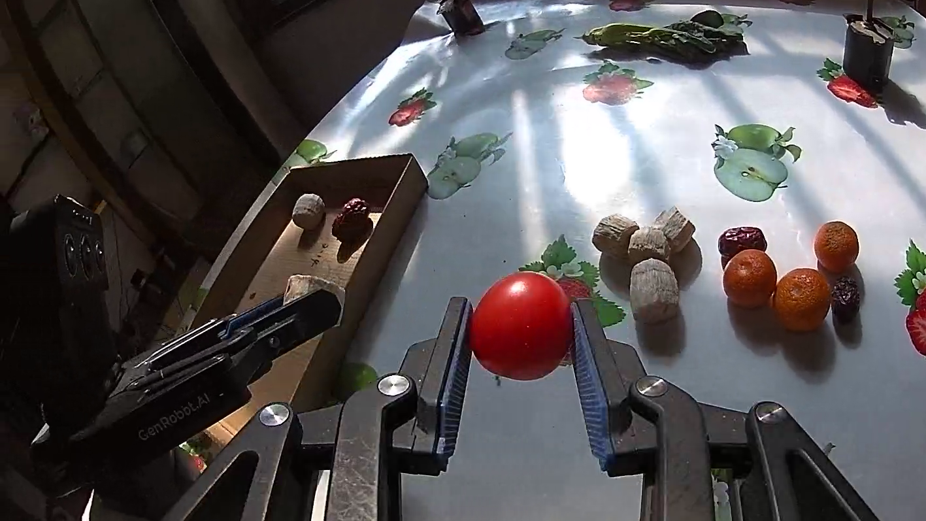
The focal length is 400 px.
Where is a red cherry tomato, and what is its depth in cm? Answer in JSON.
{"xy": [521, 332], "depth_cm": 10.7}
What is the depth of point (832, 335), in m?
0.171
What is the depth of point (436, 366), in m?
0.088
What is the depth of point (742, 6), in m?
0.460
